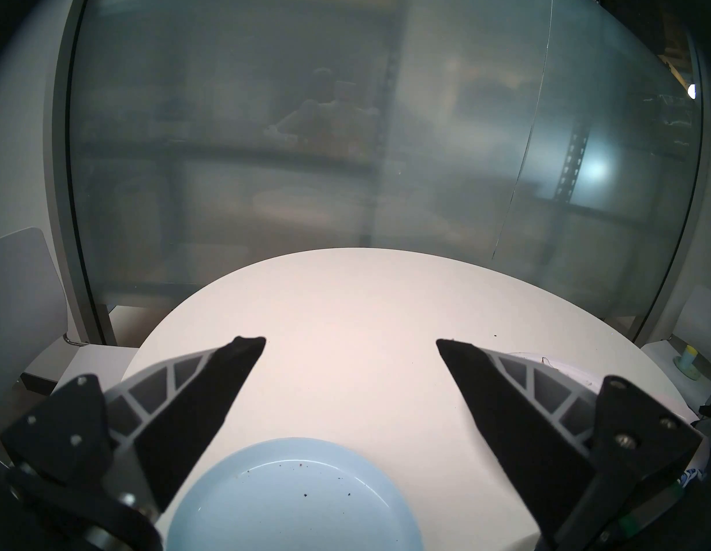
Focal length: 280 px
depth reading for pixel (140, 71)	57.6 centimetres
real distance pixel (435, 541) to pixel (604, 111)	130.4 centimetres
pixel (435, 541) depth estimate	19.0 centimetres
pixel (251, 497) distance to camera	20.3 centimetres
Euclidean distance pixel (111, 249) to pixel (140, 71)	52.7 centimetres
